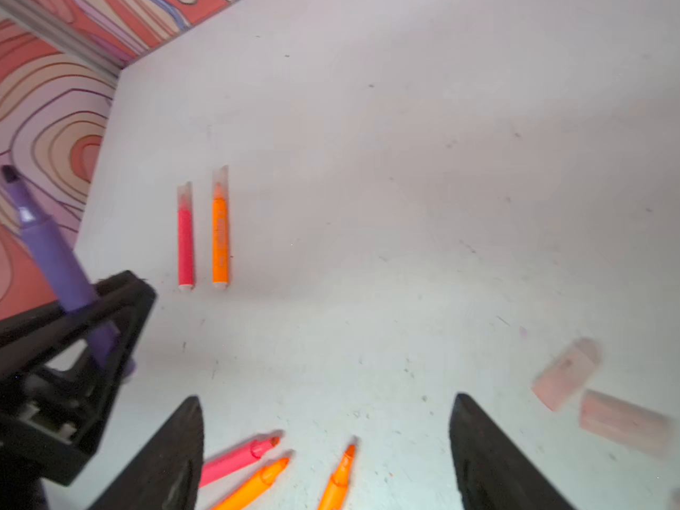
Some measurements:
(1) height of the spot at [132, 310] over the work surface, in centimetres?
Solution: It's 16.4 cm up.
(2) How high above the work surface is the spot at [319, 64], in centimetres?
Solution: Its height is 0.0 cm.
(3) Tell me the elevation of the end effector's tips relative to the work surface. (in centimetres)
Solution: I'd estimate 18.6 cm.
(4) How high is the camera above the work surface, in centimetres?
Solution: The camera is at 27.6 cm.
